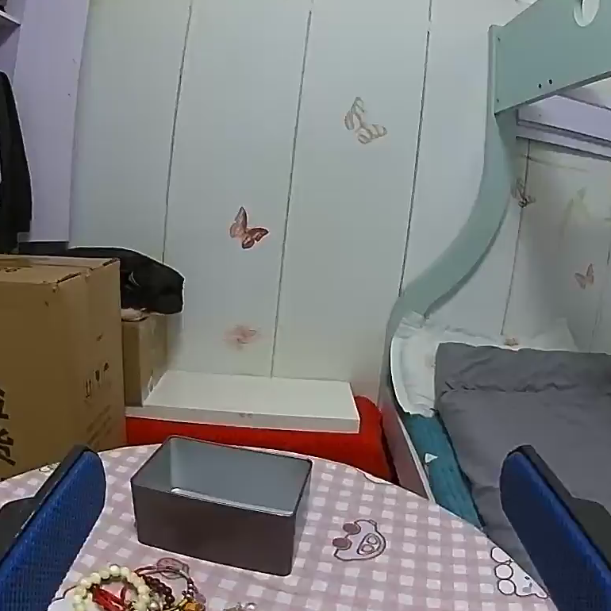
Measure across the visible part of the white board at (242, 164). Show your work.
Real span ≈ 38.1 cm
Edge pixels: (172, 156), (290, 170)
Span in pixels = √((290 - 172)² + (170 - 156)²) = 119 px
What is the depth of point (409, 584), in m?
0.364
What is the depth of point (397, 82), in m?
1.434
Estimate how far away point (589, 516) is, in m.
0.076
